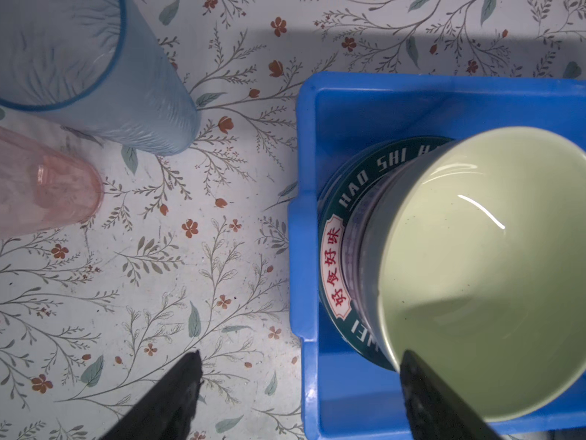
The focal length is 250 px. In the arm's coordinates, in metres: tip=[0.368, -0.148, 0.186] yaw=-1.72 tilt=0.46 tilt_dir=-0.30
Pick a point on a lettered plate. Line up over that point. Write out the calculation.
Lettered plate: at (339, 215)
Going straight down, the gripper lands at: (287, 302)
Error right in the image ≈ 0.048 m
Error up in the image ≈ 0.056 m
Image right, in the arm's axes = (cos(yaw), sin(yaw)) = (cos(-1.72), sin(-1.72)) = (-0.149, -0.989)
Image up, in the arm's axes = (-sin(yaw), cos(yaw)) = (0.989, -0.149)
Move = error right * image right + error up * image up = 0.048 * (-0.149, -0.989) + 0.056 * (0.989, -0.149) = (0.048, -0.056) m
New position = tip + move = (0.368, -0.148) + (0.048, -0.056) = (0.416, -0.204) m
Length of the move = sqrt(0.048^2 + (-0.056)^2) = 0.074 m
Lined up before the move (within 0.02 m)? 0.074 >= 0.02, so no
